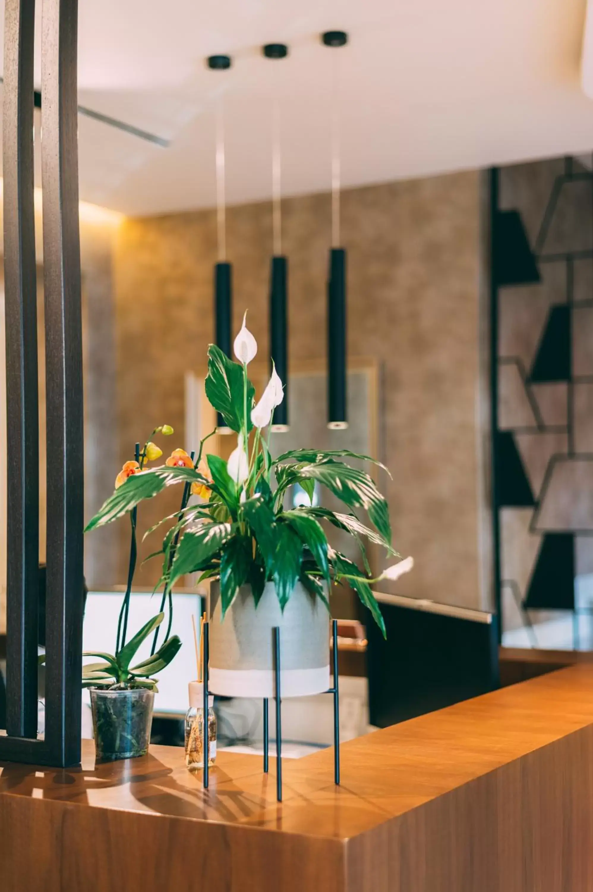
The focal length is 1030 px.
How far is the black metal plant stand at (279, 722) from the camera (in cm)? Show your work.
Endpoints: (278, 627), (278, 801)
Actual size ≈ 24.0 cm
Size in the image = 801 - 627 = 174 px
Depth = focal length · actual size / size in the image = 1030 · 24.0 / 174 = 142.1 cm
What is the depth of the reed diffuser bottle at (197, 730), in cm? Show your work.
Endpoints: (200, 680), (199, 768)
Actual size ≈ 13.6 cm
Size in the image = √((200 - 199)² + (768 - 680)²) = 88 px
Depth = focal length · actual size / size in the image = 1030 · 13.6 / 88 = 159.2 cm
